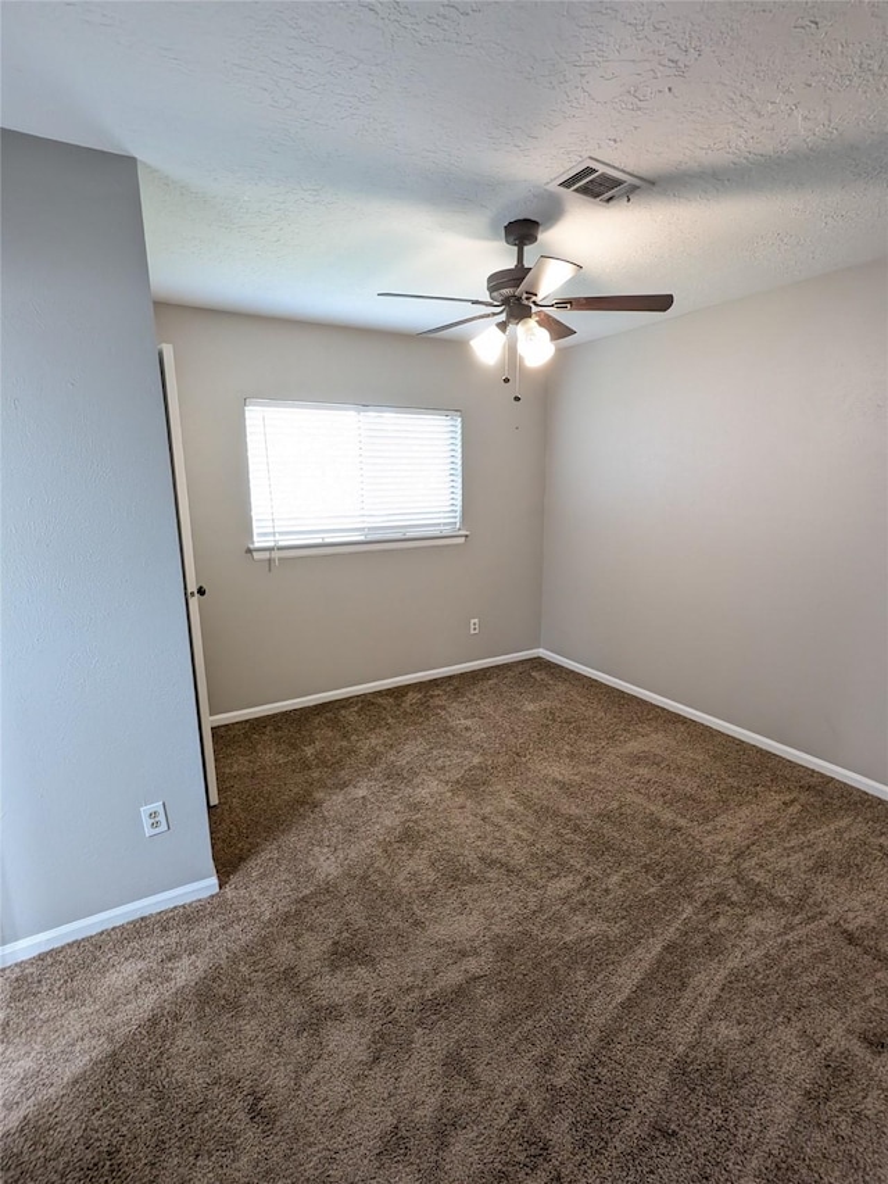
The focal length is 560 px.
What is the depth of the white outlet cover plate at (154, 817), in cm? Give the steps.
Opposite edges: (151, 804), (158, 836)
Real size ≈ 11.6 cm
Size in pixels = √((158 − 151)² + (836 − 804)²) = 33 px
Distance = focal length × real size ÷ size in pixels = 560 × 11.6 ÷ 33 = 196.8 cm
